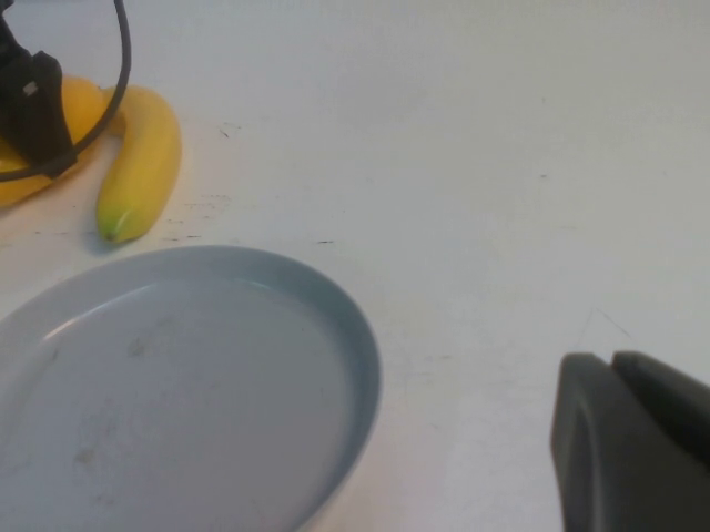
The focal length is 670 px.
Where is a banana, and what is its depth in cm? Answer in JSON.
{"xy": [139, 183], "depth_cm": 36.3}
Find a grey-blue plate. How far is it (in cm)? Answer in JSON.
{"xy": [191, 388], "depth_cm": 28.2}
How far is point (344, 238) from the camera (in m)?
0.35
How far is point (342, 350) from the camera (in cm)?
28.8
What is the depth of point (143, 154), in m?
0.38
